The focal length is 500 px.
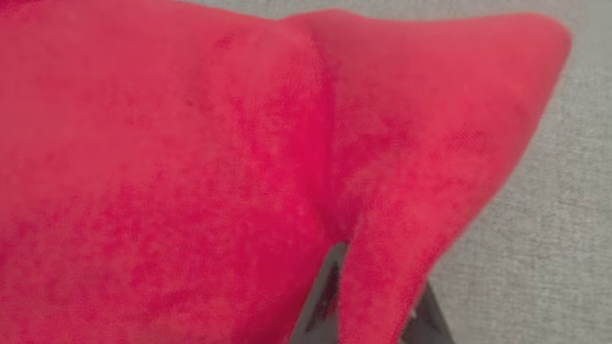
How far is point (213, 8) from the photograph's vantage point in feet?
0.532

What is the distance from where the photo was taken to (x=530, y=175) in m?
0.145

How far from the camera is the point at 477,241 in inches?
5.30

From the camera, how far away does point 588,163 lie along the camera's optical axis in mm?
148

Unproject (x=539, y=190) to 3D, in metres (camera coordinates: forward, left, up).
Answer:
(0.143, -0.070, -0.005)

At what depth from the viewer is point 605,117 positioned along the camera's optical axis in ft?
0.516

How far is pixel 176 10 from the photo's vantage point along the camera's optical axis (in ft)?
0.510

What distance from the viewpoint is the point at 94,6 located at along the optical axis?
151 millimetres

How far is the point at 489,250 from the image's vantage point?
133 mm

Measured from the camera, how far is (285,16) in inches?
6.57
